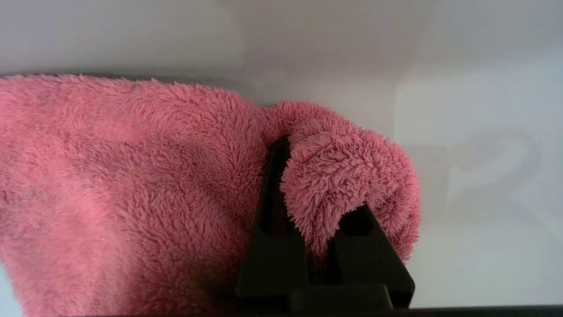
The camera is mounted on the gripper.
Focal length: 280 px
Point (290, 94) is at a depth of 12.9 centimetres.
